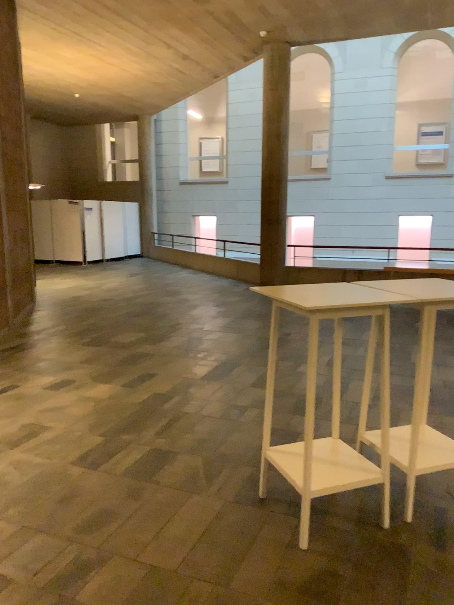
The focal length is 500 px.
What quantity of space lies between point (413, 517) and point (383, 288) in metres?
1.21

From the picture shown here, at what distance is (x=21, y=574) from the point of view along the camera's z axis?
7.19 feet

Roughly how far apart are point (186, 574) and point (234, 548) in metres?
0.27

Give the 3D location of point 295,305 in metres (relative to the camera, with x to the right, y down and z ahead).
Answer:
(0.31, 0.02, 2.31)

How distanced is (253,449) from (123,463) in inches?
33.8

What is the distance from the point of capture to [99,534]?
2.45m

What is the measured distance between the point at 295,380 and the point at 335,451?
190cm

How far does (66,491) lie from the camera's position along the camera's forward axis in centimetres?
282

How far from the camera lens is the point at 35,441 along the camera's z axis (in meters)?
3.43

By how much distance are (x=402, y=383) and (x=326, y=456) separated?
197cm

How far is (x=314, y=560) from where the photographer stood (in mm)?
2270

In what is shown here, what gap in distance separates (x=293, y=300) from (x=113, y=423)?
2.03 m

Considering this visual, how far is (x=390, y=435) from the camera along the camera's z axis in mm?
2670

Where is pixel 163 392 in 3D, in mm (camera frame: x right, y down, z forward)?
(-562, 795, 4352)

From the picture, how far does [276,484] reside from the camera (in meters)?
2.81

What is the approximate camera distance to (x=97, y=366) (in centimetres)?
497

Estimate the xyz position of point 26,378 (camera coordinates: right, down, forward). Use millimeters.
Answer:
(-1856, 712, 4613)

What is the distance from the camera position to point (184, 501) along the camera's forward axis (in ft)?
9.00
